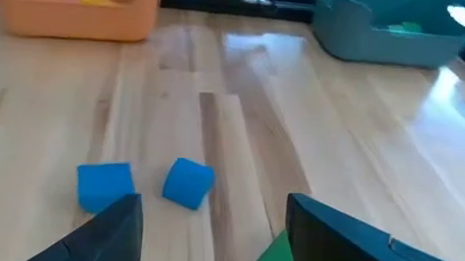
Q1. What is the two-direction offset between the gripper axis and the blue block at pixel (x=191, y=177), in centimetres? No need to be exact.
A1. 1 left, then 7 down

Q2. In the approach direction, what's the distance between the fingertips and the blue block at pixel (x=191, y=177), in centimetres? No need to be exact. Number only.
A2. 16

